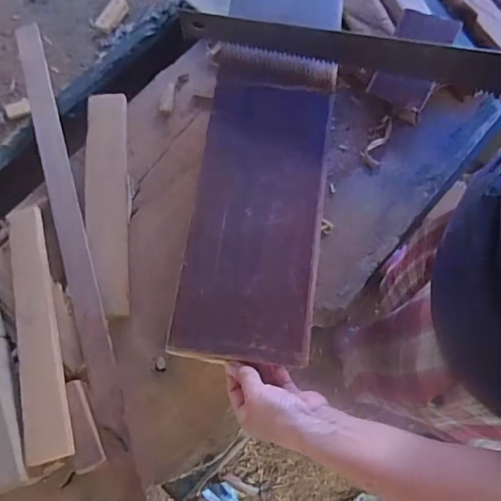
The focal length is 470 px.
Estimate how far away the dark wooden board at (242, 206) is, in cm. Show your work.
Edge pixels: (282, 54), (235, 360)
Real size ≈ 34.4 cm
Size in the image = √((282 - 235)² + (360 - 54)²) = 310 px
Depth = focal length · real size / size in the image = 470 · 34.4 / 310 = 52.2 cm
